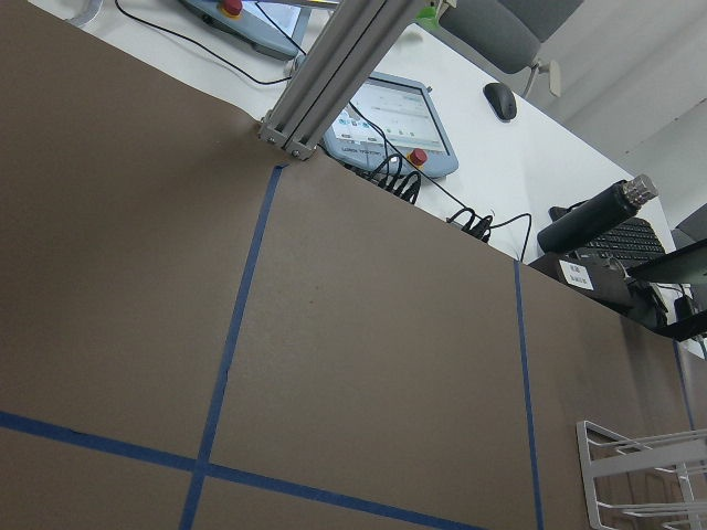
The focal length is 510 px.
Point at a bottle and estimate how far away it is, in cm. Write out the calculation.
Pixel: (622, 199)
Edge pixels: (588, 200), (606, 230)
Size in pixels = sqrt((606 - 588)^2 + (230 - 200)^2) = 35 px
Actual size: about 6.6 cm
Depth = focal length * actual size / size in pixels = 510 * 6.6 / 35 = 96.2 cm
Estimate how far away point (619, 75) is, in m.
2.256
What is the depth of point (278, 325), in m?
0.512
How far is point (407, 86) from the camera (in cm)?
99.6
